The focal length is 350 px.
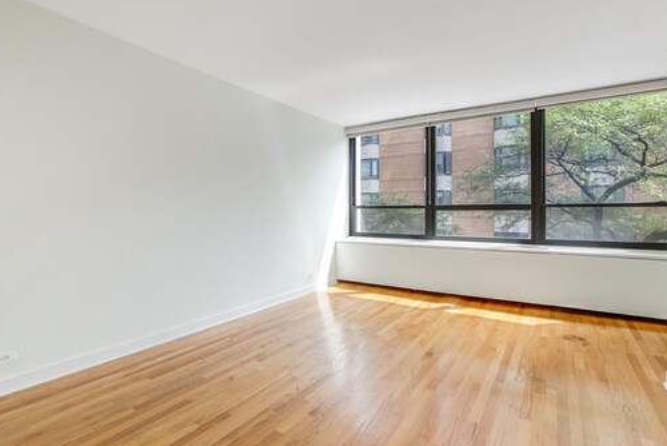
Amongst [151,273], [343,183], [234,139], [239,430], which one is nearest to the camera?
[239,430]

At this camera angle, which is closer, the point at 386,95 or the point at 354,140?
the point at 386,95

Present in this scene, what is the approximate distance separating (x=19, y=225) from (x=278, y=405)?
2.08 metres

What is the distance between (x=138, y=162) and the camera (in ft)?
9.85

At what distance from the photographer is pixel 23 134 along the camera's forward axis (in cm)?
238

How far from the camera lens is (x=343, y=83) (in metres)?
3.72

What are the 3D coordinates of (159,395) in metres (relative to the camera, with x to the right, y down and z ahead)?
(-1.13, 1.12, 2.33)

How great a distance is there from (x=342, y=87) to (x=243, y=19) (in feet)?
5.06

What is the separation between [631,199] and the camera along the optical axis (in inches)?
148

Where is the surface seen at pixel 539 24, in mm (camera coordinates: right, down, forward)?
(1550, -1487, 2500)

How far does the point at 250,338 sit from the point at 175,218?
1320mm

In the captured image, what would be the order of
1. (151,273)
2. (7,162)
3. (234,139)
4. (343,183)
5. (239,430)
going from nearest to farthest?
(239,430), (7,162), (151,273), (234,139), (343,183)

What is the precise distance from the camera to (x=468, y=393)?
7.31ft

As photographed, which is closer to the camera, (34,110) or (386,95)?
(34,110)

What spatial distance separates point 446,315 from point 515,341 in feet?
2.75

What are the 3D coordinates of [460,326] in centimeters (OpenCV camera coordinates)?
(129, 103, 346)

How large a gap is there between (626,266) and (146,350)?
4732mm

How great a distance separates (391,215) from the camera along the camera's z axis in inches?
218

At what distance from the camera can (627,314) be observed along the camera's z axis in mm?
3548

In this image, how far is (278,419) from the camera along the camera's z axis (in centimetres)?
203

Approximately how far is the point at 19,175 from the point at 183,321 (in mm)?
1730

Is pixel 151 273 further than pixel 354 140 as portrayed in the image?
No

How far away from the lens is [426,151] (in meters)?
5.12
